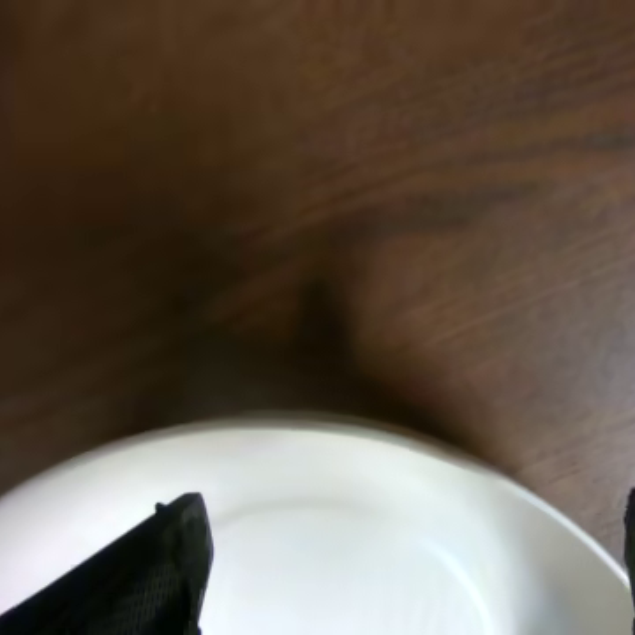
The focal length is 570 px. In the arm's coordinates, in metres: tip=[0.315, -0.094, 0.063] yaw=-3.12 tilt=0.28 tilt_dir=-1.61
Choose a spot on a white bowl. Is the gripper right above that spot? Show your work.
White bowl: pixel (321, 547)
Spot straight below the gripper: (400, 397)
Offset right in the picture: about -0.023 m
Offset up in the picture: about -0.048 m
Picture right, in the arm's axes = (cos(yaw), sin(yaw)) = (cos(-3.12), sin(-3.12)) = (-1.000, -0.022)
Picture up, in the arm's axes = (-sin(yaw), cos(yaw)) = (0.022, -1.000)
Move = offset right * picture right + offset up * picture up = -0.023 * (-1.000, -0.022) + (-0.048) * (0.022, -1.000) = (0.022, 0.049) m
Target = tip + move = (0.315, -0.094) + (0.022, 0.049) = (0.337, -0.045) m
Length of the move = sqrt(0.022^2 + 0.049^2) = 0.054 m
Lined up (within 0.02 m)? 0.054 >= 0.02, so no
